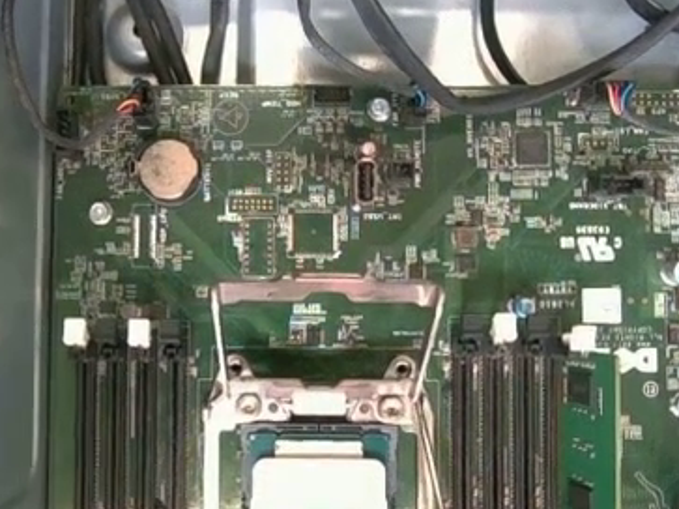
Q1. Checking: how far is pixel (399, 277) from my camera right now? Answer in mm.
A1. About 252 mm from the camera.

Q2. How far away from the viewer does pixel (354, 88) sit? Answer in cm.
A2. 25.6 cm, roughly.

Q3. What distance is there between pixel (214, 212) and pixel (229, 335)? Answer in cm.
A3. About 4.2 cm, straight-line.

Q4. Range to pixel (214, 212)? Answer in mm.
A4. Around 249 mm.

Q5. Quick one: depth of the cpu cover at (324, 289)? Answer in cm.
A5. Roughly 24.9 cm from the viewpoint.

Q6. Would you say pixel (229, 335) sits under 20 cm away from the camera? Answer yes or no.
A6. No

